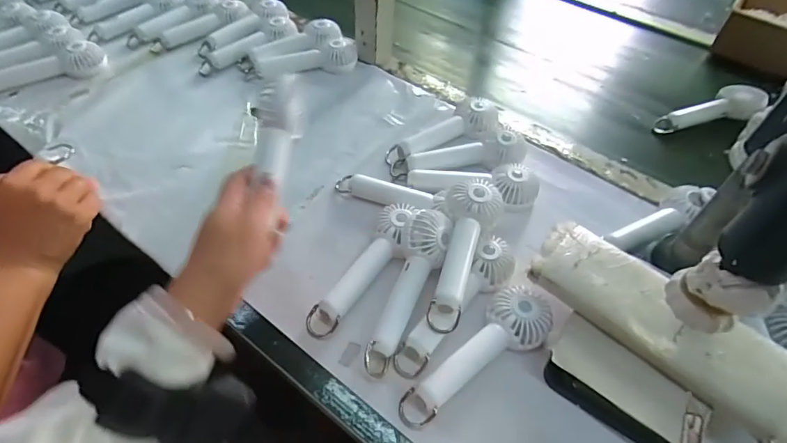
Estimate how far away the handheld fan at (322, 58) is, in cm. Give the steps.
Edge pixels: (256, 74), (356, 51)
Actual size ≈ 14.9 cm
Apparent size = √((356 − 256)² + (74 − 51)²) = 103 px
Focal length ≈ 450 px
Distance from the camera = focal length × actual size / apparent size = 450 × 14.9 / 103 = 65.1 cm
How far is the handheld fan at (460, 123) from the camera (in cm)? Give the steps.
Edge pixels: (385, 155), (498, 117)
Actual size ≈ 15.0 cm
Apparent size = √((498 − 385)² + (155 − 117)²) = 119 px
Distance from the camera = focal length × actual size / apparent size = 450 × 15.0 / 119 = 56.7 cm
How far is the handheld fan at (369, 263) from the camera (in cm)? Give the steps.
Edge pixels: (411, 206), (318, 337)
Actual size ≈ 15.7 cm
Apparent size = √((411 − 318)² + (337 − 206)²) = 161 px
Distance from the camera = focal length × actual size / apparent size = 450 × 15.7 / 161 = 43.9 cm
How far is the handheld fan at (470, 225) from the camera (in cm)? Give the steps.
Edge pixels: (477, 179), (451, 331)
Actual size ≈ 14.5 cm
Apparent size = √((477 − 451)² + (331 − 179)²) = 154 px
Distance from the camera = focal length × actual size / apparent size = 450 × 14.5 / 154 = 42.4 cm
